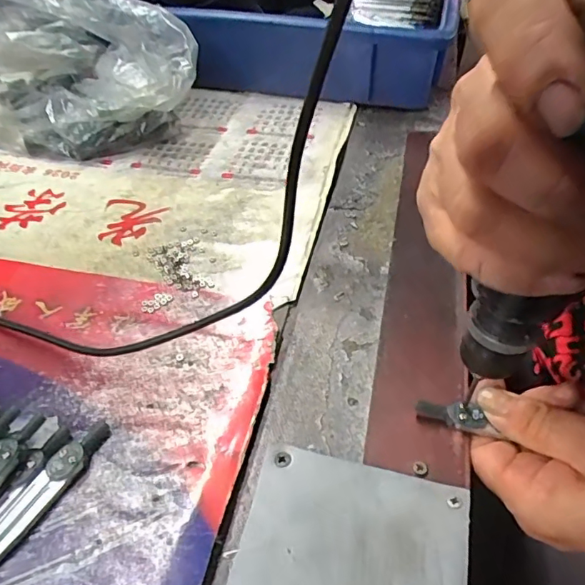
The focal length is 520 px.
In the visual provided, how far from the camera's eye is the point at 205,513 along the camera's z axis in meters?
0.236

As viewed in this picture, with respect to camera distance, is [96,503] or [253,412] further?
[253,412]

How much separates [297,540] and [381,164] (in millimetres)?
308

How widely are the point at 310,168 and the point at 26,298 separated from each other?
23.3 centimetres

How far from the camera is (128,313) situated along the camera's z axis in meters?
0.324

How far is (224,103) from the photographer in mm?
510

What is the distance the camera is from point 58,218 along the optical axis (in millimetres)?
393

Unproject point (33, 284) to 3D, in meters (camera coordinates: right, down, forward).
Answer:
(-0.173, -0.005, 0.344)

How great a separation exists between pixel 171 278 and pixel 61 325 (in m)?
0.073

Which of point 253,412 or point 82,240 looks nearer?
point 253,412

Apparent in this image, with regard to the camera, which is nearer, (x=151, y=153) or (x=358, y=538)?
(x=358, y=538)

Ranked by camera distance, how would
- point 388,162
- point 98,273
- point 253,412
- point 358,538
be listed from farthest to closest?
point 388,162 > point 98,273 > point 253,412 > point 358,538

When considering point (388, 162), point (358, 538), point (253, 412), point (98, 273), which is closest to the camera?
point (358, 538)

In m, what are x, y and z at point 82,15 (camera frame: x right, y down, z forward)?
(-0.190, -0.250, 0.468)

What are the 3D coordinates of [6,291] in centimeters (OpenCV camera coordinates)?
(-18.9, -0.1, 34.1)

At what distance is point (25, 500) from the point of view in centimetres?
23.9

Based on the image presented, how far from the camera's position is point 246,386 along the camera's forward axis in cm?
28.3

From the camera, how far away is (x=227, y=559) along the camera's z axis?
226mm

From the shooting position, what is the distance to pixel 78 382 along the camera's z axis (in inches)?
11.37

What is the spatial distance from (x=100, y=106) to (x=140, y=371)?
0.811 feet

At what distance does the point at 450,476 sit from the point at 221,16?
1.367ft

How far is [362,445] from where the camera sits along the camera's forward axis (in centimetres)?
26.2

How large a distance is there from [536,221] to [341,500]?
0.497 feet
